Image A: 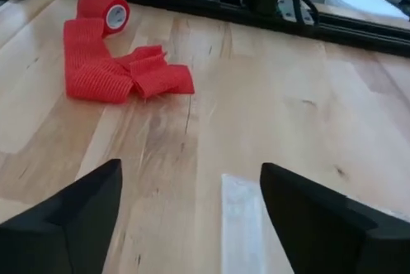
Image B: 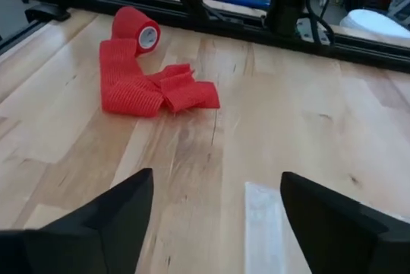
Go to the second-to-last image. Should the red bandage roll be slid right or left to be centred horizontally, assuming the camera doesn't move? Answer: Right
